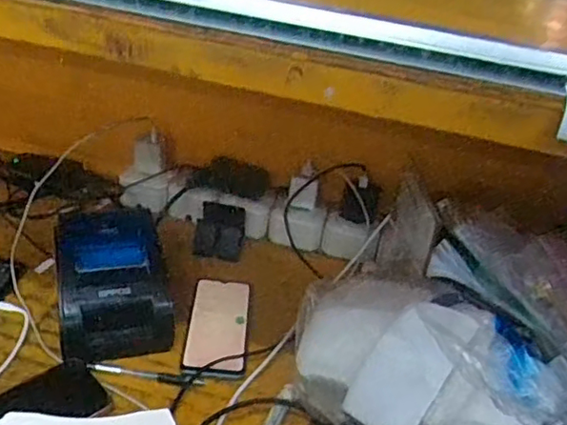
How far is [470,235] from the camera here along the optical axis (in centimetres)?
63.0

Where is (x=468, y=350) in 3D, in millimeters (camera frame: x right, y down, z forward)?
(150, 112, 509)

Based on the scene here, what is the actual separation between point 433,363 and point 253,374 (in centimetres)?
23.8

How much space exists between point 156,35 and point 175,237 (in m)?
0.449

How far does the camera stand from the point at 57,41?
1.629 feet

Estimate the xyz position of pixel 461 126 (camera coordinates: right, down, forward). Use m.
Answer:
(0.128, -0.062, 0.453)

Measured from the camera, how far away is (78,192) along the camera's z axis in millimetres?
951

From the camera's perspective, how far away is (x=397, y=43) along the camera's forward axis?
0.478 metres

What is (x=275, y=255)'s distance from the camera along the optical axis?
2.955 feet

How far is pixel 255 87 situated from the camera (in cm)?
46.9

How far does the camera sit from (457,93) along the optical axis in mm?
437

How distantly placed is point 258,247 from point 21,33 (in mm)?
495

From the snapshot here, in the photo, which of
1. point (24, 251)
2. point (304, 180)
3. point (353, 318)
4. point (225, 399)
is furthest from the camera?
point (304, 180)

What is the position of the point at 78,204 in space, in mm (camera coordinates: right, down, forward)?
(-317, -13, 940)

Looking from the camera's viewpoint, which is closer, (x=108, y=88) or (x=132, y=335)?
(x=132, y=335)

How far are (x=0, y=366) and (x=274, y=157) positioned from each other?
464mm

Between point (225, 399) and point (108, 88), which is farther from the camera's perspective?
point (108, 88)

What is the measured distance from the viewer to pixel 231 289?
2.646 feet

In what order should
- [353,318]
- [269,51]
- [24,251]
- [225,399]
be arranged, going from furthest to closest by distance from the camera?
1. [24,251]
2. [225,399]
3. [353,318]
4. [269,51]

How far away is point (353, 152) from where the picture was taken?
860 millimetres

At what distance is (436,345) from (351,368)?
10.7 centimetres

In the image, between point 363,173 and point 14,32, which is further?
point 363,173

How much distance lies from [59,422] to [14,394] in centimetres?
8.6
